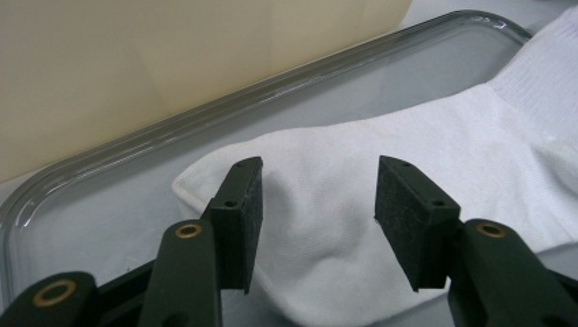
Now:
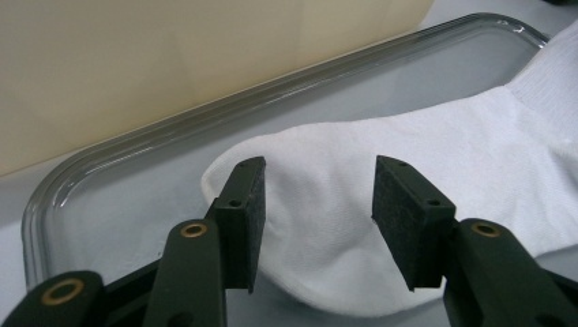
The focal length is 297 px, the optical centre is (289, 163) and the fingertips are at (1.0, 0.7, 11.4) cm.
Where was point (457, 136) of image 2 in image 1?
[437, 137]
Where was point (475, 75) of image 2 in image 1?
[457, 73]
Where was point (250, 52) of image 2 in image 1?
[220, 59]
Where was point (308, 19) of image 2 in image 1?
[280, 23]
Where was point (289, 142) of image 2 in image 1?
[260, 150]
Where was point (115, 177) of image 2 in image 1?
[83, 193]
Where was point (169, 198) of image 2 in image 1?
[139, 212]
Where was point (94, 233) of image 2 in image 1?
[61, 251]
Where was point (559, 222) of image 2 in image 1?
[542, 223]
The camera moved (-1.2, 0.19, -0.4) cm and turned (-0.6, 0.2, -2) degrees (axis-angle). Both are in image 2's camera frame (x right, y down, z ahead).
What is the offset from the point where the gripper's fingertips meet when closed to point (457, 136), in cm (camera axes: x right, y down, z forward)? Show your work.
Match in image 1: (437, 137)
Lens distortion: small
With the camera's turn undone = (437, 137) rotated by (0.6, -0.2, 2) degrees = (437, 139)
Parallax in x = 437 − 457 = -20 px
Pixels from centre = 437 − 289 = 148 px
Depth = (focal length × move right − pixels from centre × move ahead) ÷ parallax = (297 × (-1.2) − 148 × (-0.4)) ÷ (-20) = (-356.4 − (-59.2)) ÷ (-20) = -297.2 ÷ (-20) = 14.9 cm
Right of the camera = (x − centre x) × depth ÷ focal length = (457 − 289) × 14.9 ÷ 297 = 8.4 cm
Down from the camera = (y − centre y) × depth ÷ focal length = (136 − 163) × 14.9 ÷ 297 = -1.4 cm
Offset = (right, down, depth) − fingertips = (8.4, -1.4, 14.9) − (1.0, 0.7, 11.4) = (7.4, -2.1, 3.5) cm
If I closed now, would that point be between the fingertips? no
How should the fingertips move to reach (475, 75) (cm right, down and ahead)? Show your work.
Match in image 1: (457, 73)
Lens distortion: small
With the camera's turn undone = (457, 73) rotated by (0.6, -0.2, 2) degrees = (459, 76)
Parallax in x = 459 − 475 = -16 px
Pixels from centre = 459 − 289 = 170 px
Depth = (focal length × move right − pixels from centre × move ahead) ÷ parallax = (297 × (-1.2) − 170 × (-0.4)) ÷ (-16) = (-356.4 − (-68)) ÷ (-16) = -288.4 ÷ (-16) = 18.0 cm
Right of the camera = (x − centre x) × depth ÷ focal length = (475 − 289) × 18.0 ÷ 297 = 11.3 cm
Down from the camera = (y − centre y) × depth ÷ focal length = (75 − 163) × 18.0 ÷ 297 = -5.3 cm
Offset = (right, down, depth) − fingertips = (11.3, -5.3, 18.0) − (1.0, 0.7, 11.4) = (10.3, -6.0, 6.6) cm
If I closed now, would that point be between the fingertips? no
